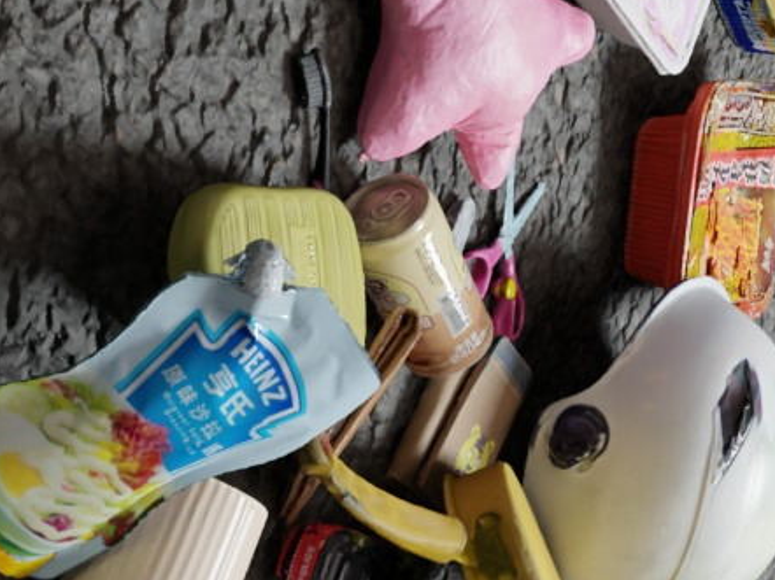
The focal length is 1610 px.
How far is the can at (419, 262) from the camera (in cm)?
92.3
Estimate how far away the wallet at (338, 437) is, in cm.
88.4
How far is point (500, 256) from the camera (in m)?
1.016
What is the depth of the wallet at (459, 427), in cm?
102.1
